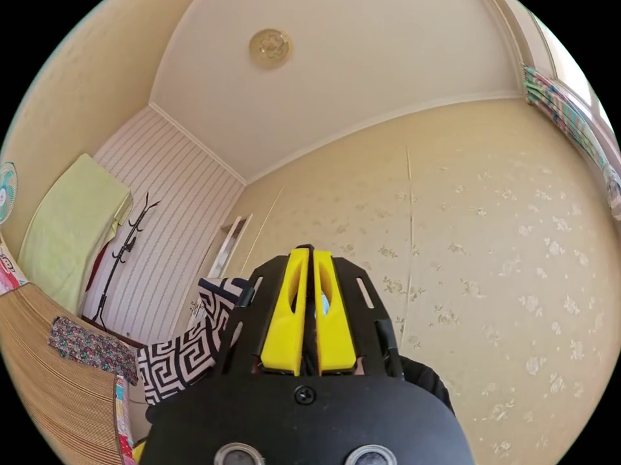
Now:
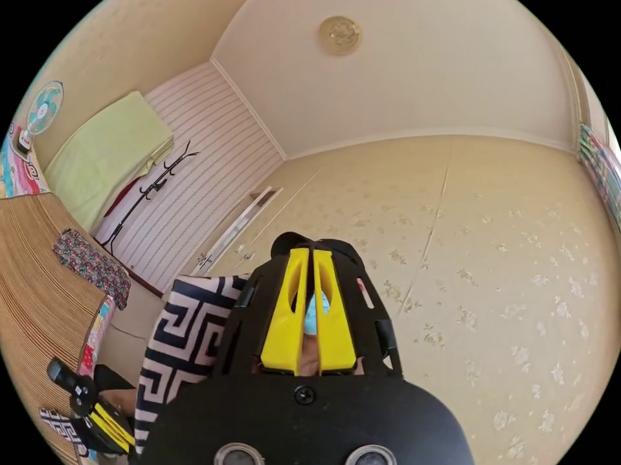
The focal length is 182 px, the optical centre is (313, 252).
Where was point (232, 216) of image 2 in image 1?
[211, 255]
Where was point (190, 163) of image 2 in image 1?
[153, 214]
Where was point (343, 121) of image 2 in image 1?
[292, 132]
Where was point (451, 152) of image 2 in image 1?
[405, 134]
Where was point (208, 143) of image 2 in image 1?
[167, 189]
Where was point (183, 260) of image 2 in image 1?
[175, 313]
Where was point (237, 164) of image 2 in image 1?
[201, 202]
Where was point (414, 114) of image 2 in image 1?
[359, 107]
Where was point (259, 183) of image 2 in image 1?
[227, 216]
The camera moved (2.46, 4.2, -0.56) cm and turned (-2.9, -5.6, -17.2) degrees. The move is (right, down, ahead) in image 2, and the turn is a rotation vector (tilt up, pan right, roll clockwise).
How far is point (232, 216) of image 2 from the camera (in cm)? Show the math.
Match in image 1: (211, 255)
Lens distortion: too large to triangulate
Estimated depth ≈ 219.8 cm
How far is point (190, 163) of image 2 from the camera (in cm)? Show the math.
Match in image 1: (153, 214)
Lens distortion: too large to triangulate
Estimated depth ≈ 186.7 cm
